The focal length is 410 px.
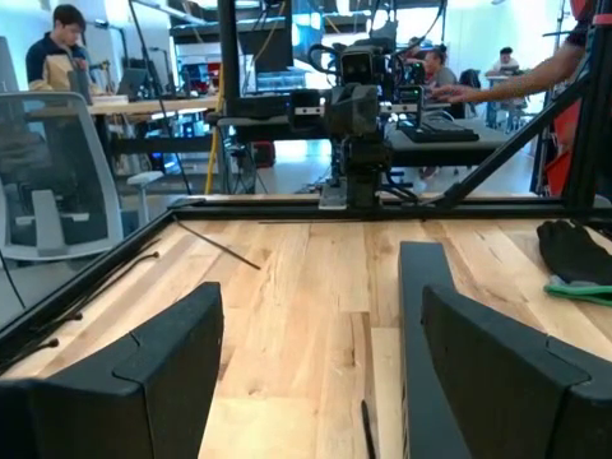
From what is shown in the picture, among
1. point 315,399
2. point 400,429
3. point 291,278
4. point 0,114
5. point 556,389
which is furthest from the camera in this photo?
point 0,114

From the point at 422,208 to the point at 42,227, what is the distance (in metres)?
1.725

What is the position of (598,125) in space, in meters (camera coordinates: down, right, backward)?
(-0.161, 0.452, -0.649)

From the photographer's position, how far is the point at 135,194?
2300 millimetres

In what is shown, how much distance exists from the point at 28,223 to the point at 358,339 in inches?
75.00

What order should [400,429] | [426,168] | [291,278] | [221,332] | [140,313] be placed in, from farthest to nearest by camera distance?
[426,168] → [291,278] → [140,313] → [400,429] → [221,332]

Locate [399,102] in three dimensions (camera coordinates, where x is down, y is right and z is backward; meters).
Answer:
(-0.178, 0.131, -0.585)

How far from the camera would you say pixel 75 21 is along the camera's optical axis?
3148mm

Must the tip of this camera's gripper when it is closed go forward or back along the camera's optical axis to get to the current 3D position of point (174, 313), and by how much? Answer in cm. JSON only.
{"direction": "back", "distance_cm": 2.6}

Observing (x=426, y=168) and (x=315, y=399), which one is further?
(x=426, y=168)

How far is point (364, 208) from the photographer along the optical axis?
0.731 meters

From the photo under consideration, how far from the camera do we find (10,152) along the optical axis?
169.0 centimetres

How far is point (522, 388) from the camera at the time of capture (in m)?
0.070

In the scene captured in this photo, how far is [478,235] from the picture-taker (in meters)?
0.614

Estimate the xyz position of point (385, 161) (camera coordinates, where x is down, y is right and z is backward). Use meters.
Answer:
(-0.116, 0.135, -0.711)

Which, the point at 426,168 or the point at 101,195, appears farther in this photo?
the point at 101,195

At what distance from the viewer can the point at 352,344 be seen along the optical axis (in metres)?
0.369

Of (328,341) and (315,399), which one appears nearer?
(315,399)

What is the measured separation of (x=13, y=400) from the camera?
34 mm

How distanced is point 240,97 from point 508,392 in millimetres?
1191

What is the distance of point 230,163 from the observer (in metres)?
1.306

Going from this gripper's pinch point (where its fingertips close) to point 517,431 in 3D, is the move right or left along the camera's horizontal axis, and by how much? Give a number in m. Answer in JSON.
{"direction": "right", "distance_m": 0.030}

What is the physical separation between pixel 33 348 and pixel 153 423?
40.5 cm

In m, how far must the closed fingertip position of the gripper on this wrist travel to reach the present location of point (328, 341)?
0.280

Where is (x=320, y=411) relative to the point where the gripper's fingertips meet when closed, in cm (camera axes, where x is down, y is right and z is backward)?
(11.0, 0.4, -18.6)

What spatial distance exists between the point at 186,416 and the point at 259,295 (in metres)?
0.391

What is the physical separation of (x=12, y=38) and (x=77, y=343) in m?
5.531
